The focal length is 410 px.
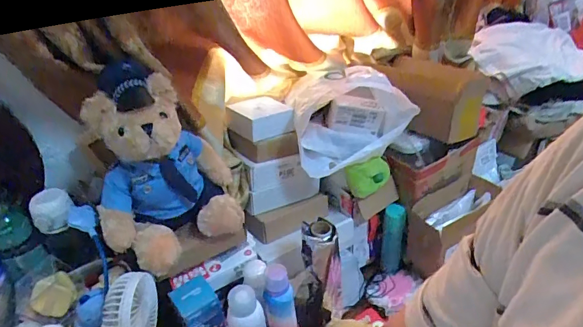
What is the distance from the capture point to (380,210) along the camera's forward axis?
870 mm

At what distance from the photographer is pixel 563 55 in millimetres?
1041

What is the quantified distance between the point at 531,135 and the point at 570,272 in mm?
1042

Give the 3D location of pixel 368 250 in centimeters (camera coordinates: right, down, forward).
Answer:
(17.7, 20.1, 95.0)

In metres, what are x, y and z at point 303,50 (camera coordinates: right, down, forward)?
(0.023, -0.216, 0.793)

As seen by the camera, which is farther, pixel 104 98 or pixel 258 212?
pixel 258 212

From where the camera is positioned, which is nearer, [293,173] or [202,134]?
[202,134]

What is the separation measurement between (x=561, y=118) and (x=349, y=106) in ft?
2.09

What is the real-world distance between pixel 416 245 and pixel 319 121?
31.9cm

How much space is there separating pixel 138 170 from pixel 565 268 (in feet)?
1.64

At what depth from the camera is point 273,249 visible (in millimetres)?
777

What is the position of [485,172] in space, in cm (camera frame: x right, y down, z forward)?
(51.3, 2.5, 109.4)

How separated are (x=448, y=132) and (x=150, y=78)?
0.64 metres

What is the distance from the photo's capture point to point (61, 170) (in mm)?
704

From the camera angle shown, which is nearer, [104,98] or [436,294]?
[436,294]

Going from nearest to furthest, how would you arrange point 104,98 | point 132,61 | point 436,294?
point 436,294, point 104,98, point 132,61

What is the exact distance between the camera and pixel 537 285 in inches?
7.97

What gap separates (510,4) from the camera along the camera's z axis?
1.18 metres

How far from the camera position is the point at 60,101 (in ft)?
2.19

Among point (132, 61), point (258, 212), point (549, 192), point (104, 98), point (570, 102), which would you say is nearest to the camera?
point (549, 192)

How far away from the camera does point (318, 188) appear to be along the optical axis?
33.49 inches

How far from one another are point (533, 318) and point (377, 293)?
29.19 inches

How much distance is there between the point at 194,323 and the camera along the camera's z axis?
0.61 m
